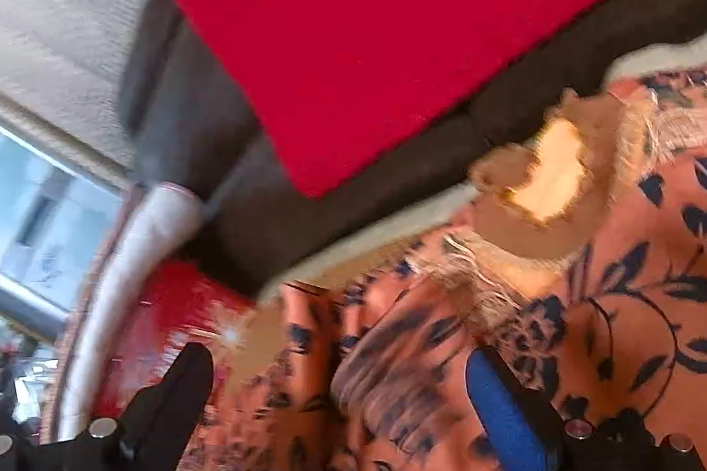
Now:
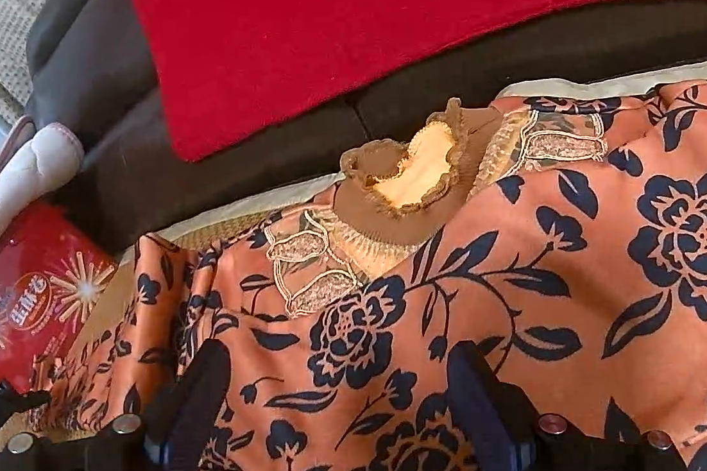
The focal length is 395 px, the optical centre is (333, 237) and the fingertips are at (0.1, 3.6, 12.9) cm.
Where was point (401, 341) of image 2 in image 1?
[568, 365]
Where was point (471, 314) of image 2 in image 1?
[634, 332]
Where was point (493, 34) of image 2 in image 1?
[587, 13]
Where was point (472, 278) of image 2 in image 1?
[631, 294]
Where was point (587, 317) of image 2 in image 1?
out of view
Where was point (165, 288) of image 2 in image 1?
[317, 334]
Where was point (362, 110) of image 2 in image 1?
[475, 116]
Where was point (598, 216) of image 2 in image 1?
out of view
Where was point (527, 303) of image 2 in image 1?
[685, 315]
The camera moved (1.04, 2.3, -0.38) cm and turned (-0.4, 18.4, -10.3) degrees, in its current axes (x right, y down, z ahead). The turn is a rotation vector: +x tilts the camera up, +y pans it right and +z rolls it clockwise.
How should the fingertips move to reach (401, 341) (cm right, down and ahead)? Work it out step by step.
In image 1: (568, 365)
Lens distortion: too large to triangulate
Depth by eye ≈ 18.4 cm
Right of the camera ≈ 3.3 cm
Down from the camera ≈ 5.0 cm
From the fingertips = (right, down, depth) - fingertips = (3.3, 5.0, 18.4) - (0.1, 3.6, 12.9) = (3.2, 1.4, 5.5) cm
Between the fingers? no
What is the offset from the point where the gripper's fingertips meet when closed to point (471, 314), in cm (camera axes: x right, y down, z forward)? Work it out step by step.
In image 1: (634, 332)
Lens distortion: too large to triangulate
Depth by eye ≈ 16.0 cm
Right of the camera ≈ 6.0 cm
Down from the camera ≈ 3.3 cm
From the fingertips = (right, down, depth) - fingertips = (6.0, 3.3, 16.0) - (0.1, 3.6, 12.9) = (5.9, -0.3, 3.1) cm
Between the fingers? no
